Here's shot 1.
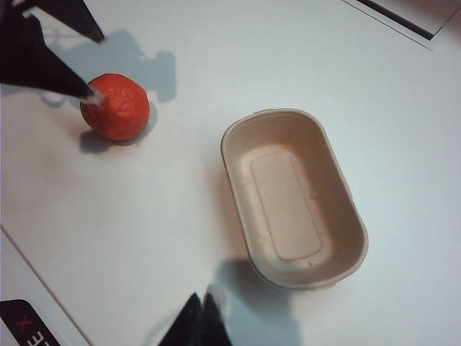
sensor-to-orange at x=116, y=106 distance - 0.352 meters
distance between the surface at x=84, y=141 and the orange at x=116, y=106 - 0.091 meters
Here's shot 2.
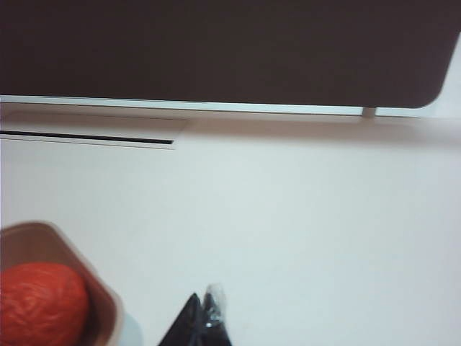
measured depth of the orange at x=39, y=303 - 0.213 meters
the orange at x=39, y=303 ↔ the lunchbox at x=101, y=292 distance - 0.041 meters
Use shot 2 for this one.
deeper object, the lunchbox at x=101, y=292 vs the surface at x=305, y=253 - The surface at x=305, y=253
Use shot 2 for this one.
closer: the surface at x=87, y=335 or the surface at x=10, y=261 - The surface at x=87, y=335
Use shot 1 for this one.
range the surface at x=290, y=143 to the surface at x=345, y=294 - 0.176 meters
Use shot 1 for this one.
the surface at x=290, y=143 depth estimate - 0.393 meters
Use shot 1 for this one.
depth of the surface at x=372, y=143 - 0.402 meters
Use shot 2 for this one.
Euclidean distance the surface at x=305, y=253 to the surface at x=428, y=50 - 0.374 meters
